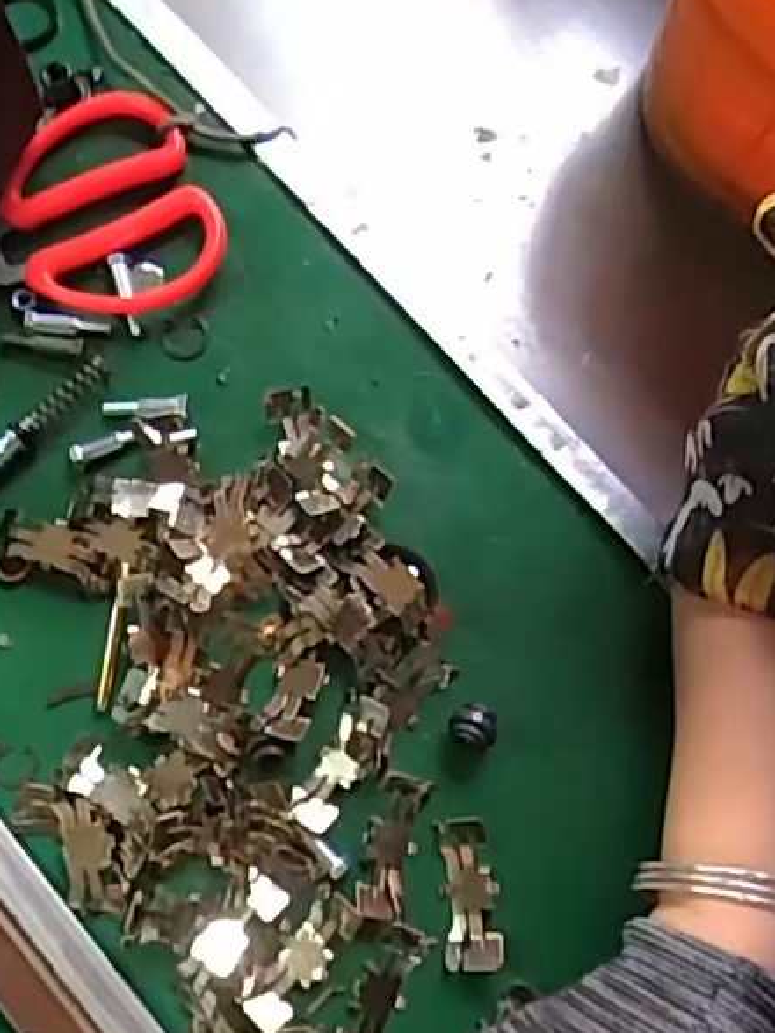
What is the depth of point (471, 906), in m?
0.361
